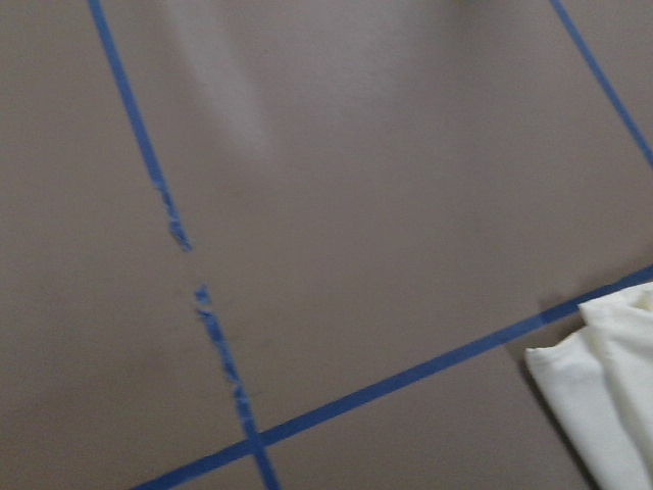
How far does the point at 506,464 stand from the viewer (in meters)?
0.337

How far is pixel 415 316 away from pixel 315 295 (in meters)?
0.077

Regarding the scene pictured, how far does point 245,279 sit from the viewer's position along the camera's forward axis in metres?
0.356

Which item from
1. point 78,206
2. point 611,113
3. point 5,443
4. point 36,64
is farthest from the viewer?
point 611,113

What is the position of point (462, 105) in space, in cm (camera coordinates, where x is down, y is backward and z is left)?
(-12.2, -40.7, -11.6)

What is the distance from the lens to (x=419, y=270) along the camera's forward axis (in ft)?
1.204

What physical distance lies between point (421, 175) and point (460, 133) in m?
0.053

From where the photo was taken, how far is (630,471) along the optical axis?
12.86 inches

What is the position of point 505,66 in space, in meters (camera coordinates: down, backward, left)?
(-0.160, -0.420, -0.158)

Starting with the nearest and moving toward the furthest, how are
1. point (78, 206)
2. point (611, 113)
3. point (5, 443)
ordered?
point (5, 443) → point (78, 206) → point (611, 113)

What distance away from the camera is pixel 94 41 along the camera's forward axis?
15.49 inches

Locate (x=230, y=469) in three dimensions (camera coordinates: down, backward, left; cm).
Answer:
(15.0, -32.2, 6.6)

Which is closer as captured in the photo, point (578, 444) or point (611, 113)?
point (578, 444)

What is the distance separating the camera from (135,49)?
1.296 feet

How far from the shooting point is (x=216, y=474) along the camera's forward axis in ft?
1.050

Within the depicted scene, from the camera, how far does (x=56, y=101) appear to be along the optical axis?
0.378 m

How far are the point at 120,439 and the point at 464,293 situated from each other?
26.7 centimetres

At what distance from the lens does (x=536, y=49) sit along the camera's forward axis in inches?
16.85

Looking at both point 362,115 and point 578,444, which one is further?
point 362,115

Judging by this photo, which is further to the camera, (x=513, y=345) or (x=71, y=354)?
(x=513, y=345)

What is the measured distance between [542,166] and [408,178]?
0.115 metres

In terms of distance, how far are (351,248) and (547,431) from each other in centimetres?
19.6

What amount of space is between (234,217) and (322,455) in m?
0.185
